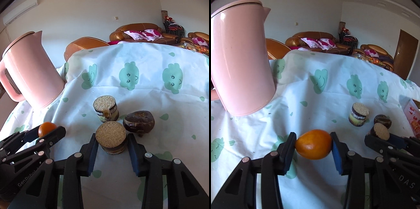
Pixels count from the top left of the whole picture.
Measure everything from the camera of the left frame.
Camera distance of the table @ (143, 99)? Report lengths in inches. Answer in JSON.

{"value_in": 6.2}

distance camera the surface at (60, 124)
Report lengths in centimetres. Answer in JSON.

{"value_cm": 17.3}

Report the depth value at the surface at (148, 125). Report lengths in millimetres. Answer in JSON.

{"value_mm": 104}

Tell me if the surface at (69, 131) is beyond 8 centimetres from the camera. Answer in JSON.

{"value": true}

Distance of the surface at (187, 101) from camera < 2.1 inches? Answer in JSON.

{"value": false}

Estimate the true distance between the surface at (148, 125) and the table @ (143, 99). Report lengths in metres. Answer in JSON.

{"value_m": 0.065}

